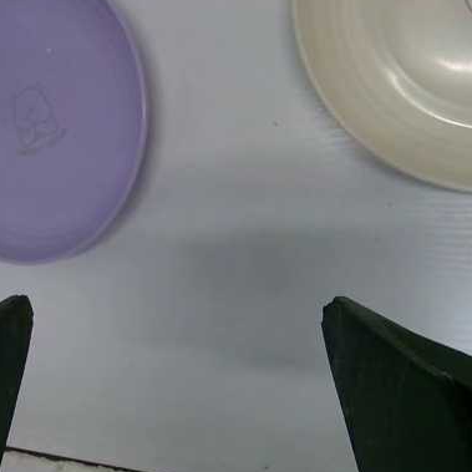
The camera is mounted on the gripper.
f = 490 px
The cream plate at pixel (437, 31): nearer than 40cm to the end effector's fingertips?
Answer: yes
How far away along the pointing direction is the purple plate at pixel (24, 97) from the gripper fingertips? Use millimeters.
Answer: 210
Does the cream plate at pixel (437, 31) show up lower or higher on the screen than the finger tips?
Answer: higher
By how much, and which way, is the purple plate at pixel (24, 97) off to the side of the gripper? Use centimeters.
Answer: 10.5 to the left
